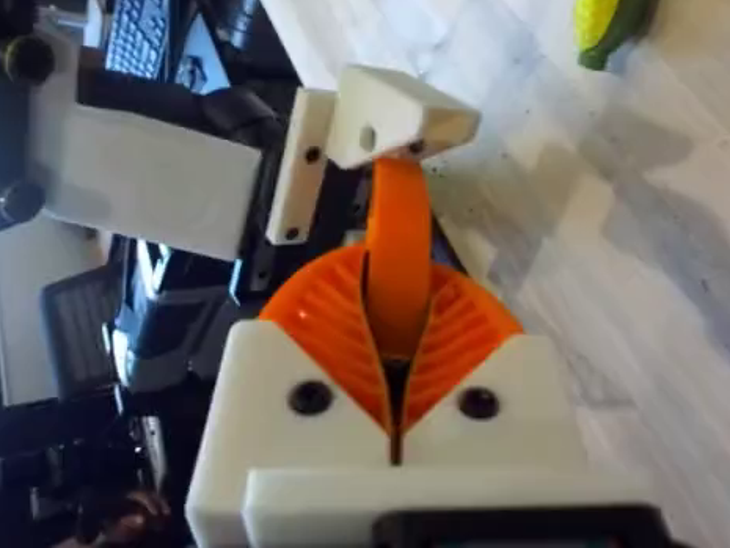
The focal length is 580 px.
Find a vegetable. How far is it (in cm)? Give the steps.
Location: (609, 19)
Edges: (575, 26), (644, 26)
Apparent size = 644 - 575 = 69 px
True size ≈ 3.8 cm
Distance from the camera = focal length × true size / apparent size = 580 × 3.8 / 69 = 31.9 cm
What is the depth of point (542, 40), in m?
0.364
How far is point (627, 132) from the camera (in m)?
0.322
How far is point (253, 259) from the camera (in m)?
0.278
